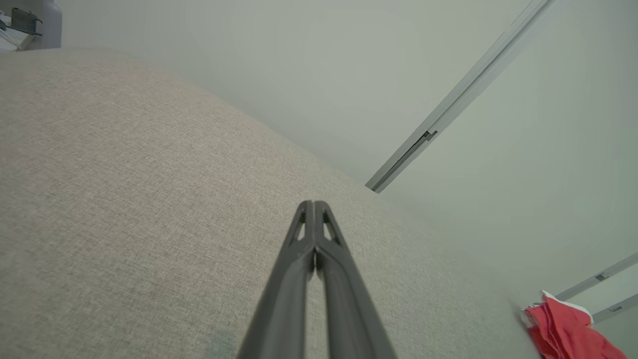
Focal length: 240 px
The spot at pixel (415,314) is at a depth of 27.0 centimetres.
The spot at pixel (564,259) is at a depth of 93.3 centimetres.
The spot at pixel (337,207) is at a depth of 34.1 centimetres.
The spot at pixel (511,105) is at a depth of 66.6 centimetres.
